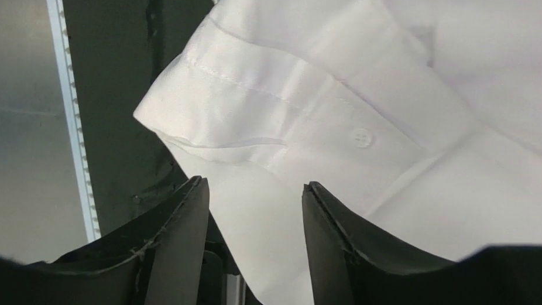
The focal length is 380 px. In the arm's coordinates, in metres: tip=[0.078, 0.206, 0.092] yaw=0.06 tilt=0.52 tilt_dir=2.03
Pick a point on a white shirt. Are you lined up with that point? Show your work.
White shirt: at (402, 70)
Where the gripper would land: (282, 125)
Offset right in the image ≈ 0.061 m
Offset up in the image ≈ 0.032 m
Image right, in the arm's axes = (cos(yaw), sin(yaw)) = (cos(0.06), sin(0.06)) = (0.998, 0.060)
Image up, in the arm's axes = (-sin(yaw), cos(yaw)) = (-0.060, 0.998)
Move = offset right · image right + offset up · image up = 0.061 · (0.998, 0.060) + 0.032 · (-0.060, 0.998) = (0.059, 0.036) m
New position = tip + move = (0.078, 0.206) + (0.059, 0.036) = (0.137, 0.242) m
Distance to move = √(0.059² + 0.036²) = 0.069 m
Lined up (within 0.02 m)? 0.069 ≥ 0.02, so no
